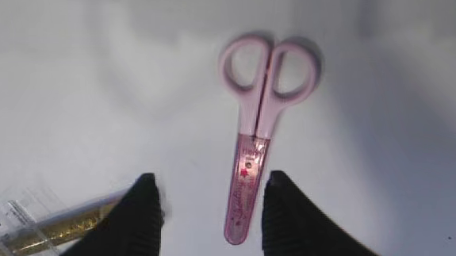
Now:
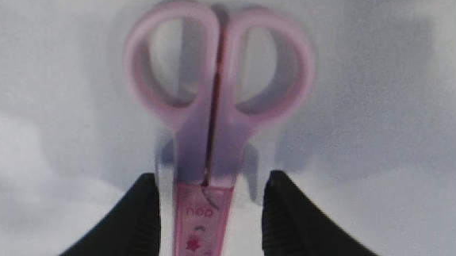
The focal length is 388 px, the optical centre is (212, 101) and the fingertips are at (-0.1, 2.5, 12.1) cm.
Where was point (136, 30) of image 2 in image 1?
[226, 51]
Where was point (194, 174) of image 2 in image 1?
[248, 129]
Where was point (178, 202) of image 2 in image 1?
[239, 144]
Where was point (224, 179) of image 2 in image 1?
[265, 134]
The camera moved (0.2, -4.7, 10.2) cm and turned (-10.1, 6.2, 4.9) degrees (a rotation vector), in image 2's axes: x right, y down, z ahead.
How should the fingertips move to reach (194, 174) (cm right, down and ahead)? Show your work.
Same point in image 1: (248, 129)
Lens distortion: small
With the camera's turn undone = (248, 129) rotated by (10.1, -6.2, -4.9) degrees = (205, 59)
Disparity in y = 59 - 174 = -115 px
Pixels from centre = 59 - 101 = -42 px
Depth = (focal length * move down - pixels from centre * move ahead) / disparity = (388 * (-4.7) - (-42) * 10.2) / (-115) = (-1823.6 - (-428.4)) / (-115) = -1395.2 / (-115) = 12.1 cm
Right of the camera = (x - centre x) * depth / focal length = (194 - 212) * 12.1 / 388 = -0.6 cm
Down from the camera = (y - centre y) * depth / focal length = (174 - 101) * 12.1 / 388 = 2.3 cm
Offset = (right, down, depth) - fingertips = (-0.6, 2.3, 12.1) - (-0.1, 2.5, 12.1) = (-0.5, -0.2, 0.0) cm
Would closing now pinch that exact spot? yes
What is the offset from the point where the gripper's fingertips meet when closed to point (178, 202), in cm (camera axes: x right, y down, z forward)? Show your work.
Same point in image 1: (239, 144)
Lens distortion: small
With the camera's turn undone = (239, 144) rotated by (10.1, -6.2, -4.9) degrees = (198, 75)
Disparity in y = 75 - 202 = -127 px
Pixels from centre = 75 - 101 = -26 px
Depth = (focal length * move down - pixels from centre * move ahead) / disparity = (388 * (-4.7) - (-26) * 10.2) / (-127) = (-1823.6 - (-265.2)) / (-127) = -1558.4 / (-127) = 12.3 cm
Right of the camera = (x - centre x) * depth / focal length = (178 - 212) * 12.3 / 388 = -1.1 cm
Down from the camera = (y - centre y) * depth / focal length = (202 - 101) * 12.3 / 388 = 3.2 cm
Offset = (right, down, depth) - fingertips = (-1.1, 3.2, 12.3) - (-0.1, 2.5, 12.1) = (-1.0, 0.7, 0.2) cm
Would closing now pinch that exact spot? yes
